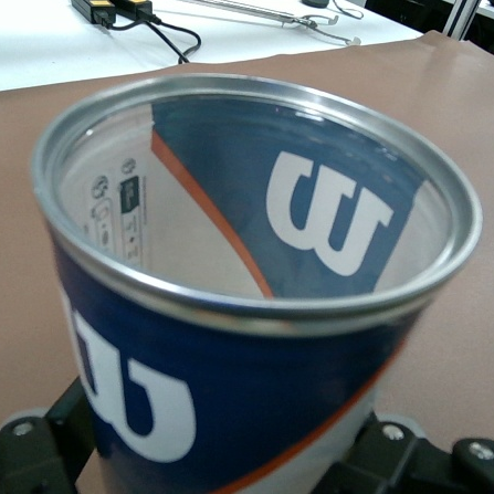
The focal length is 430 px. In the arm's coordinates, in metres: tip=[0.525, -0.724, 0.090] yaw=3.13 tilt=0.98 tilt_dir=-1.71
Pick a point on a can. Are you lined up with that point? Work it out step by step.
Can: at (258, 233)
Where the gripper would land if lowered vertically: (198, 487)
Offset right in the picture ≈ 0.006 m
Offset up in the picture ≈ 0.032 m
Picture right, in the arm's axes = (cos(yaw), sin(yaw)) = (cos(3.13), sin(3.13)) = (-1.000, 0.012)
Picture up, in the arm's axes = (-sin(yaw), cos(yaw)) = (-0.012, -1.000)
Move = offset right · picture right + offset up · picture up = 0.006 · (-1.000, 0.012) + 0.032 · (-0.012, -1.000) = (-0.006, -0.032) m
Target = tip + move = (0.525, -0.724) + (-0.006, -0.032) = (0.519, -0.756) m
Distance to move = √((-0.006)² + (-0.032)²) = 0.033 m
Lined up (within 0.02 m)? 0.033 ≥ 0.02, so no
